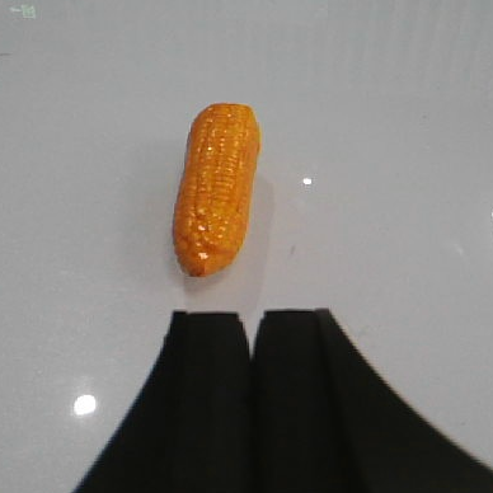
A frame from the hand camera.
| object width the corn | 4.0 centimetres |
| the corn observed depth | 32.9 centimetres |
